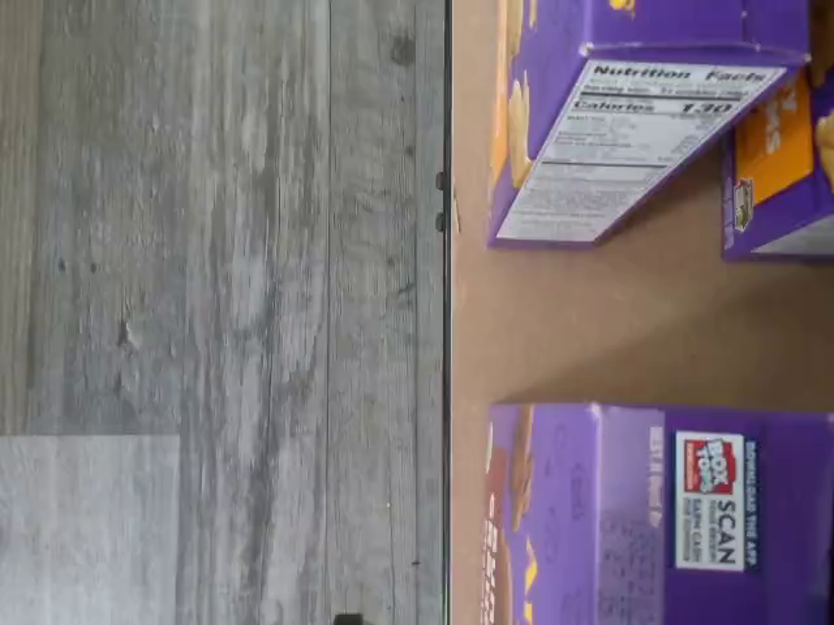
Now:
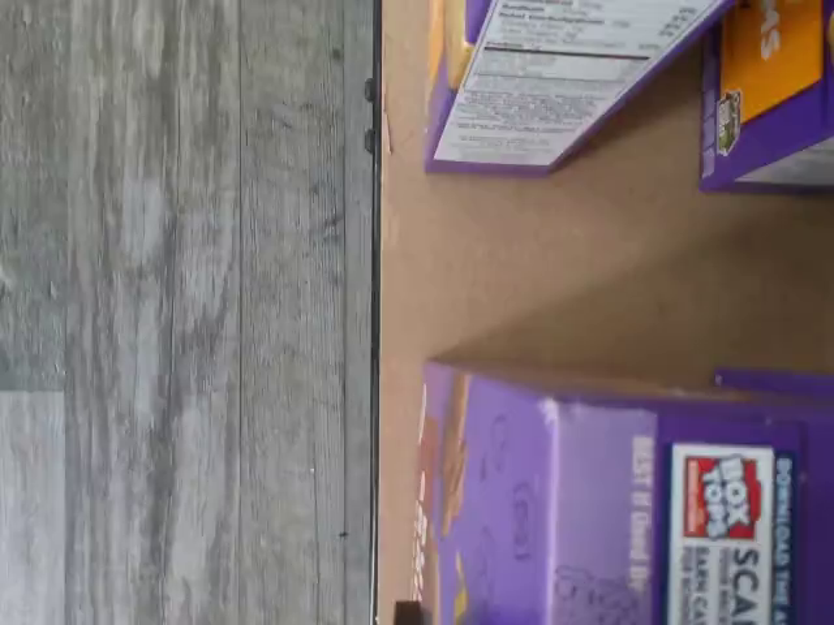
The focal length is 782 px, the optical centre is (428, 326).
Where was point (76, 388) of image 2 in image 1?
[190, 432]
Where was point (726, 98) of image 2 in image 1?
[741, 184]
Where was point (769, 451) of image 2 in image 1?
[740, 436]
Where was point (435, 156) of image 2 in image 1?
[498, 235]
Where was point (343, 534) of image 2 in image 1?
[415, 563]
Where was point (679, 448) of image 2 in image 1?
[680, 434]
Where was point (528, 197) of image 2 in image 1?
[575, 267]
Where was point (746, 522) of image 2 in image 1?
[726, 483]
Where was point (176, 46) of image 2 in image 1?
[277, 146]
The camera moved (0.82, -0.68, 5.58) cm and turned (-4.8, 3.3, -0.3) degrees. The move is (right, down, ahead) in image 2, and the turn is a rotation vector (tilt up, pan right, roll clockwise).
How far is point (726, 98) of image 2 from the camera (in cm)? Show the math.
Same point in image 1: (741, 184)
Lens distortion: small
Corrected for the turn = (741, 184) rotated by (4.8, -3.3, 0.3) degrees = (696, 120)
Shift in x = 696 − 726 = -30 px
Pixels from centre = 696 − 428 = 268 px
Depth = (focal length × move right − pixels from centre × move ahead) ÷ shift = (782 × 0.82 − 268 × 5.58) ÷ (-30) = (641.24 − 1495.44) ÷ (-30) = -854.2 ÷ (-30) = 28.5 cm
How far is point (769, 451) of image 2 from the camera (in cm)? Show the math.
Same point in image 1: (740, 436)
Lens distortion: small
Corrected for the turn = (740, 436) rotated by (4.8, -3.3, 0.3) degrees = (686, 370)
Shift in x = 686 − 769 = -83 px
Pixels from centre = 686 − 428 = 258 px
Depth = (focal length × move right − pixels from centre × move ahead) ÷ shift = (782 × 0.82 − 258 × 5.58) ÷ (-83) = (641.24 − 1439.64) ÷ (-83) = -798.4 ÷ (-83) = 9.6 cm
